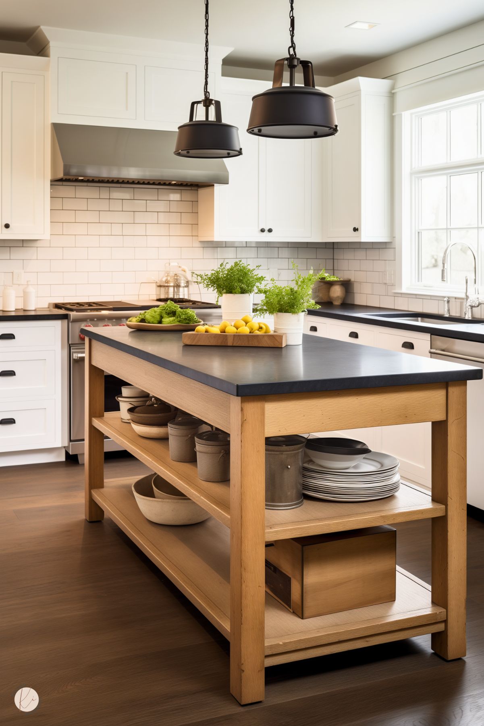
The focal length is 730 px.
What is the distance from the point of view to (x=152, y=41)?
16.7 ft

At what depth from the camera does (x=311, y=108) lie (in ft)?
8.29

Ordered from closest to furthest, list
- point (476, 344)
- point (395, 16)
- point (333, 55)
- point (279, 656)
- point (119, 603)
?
point (279, 656)
point (119, 603)
point (476, 344)
point (395, 16)
point (333, 55)

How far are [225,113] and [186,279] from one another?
1285 millimetres

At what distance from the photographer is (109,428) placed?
3.68 m

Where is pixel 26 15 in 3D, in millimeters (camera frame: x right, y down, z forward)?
(-1340, -2163, 4574)

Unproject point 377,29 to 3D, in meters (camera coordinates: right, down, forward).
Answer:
(0.90, -2.21, 4.86)

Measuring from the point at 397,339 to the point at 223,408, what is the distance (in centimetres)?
244

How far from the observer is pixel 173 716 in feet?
7.06

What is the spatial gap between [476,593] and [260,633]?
115 centimetres

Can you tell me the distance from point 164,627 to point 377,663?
31.0 inches

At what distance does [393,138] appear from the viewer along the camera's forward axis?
5516mm

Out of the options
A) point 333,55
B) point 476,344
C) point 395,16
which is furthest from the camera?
point 333,55

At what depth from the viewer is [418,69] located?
5184 millimetres

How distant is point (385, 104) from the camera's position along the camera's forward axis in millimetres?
5473

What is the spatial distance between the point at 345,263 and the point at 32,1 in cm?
314

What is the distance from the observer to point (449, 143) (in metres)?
5.07

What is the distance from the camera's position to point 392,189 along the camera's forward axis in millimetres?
5555

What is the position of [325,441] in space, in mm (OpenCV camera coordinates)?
(306, 285, 2680)

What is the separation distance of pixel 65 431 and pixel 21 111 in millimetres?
2168

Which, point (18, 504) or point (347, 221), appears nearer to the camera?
point (18, 504)

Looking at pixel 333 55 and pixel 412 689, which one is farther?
pixel 333 55

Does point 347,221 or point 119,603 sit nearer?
point 119,603
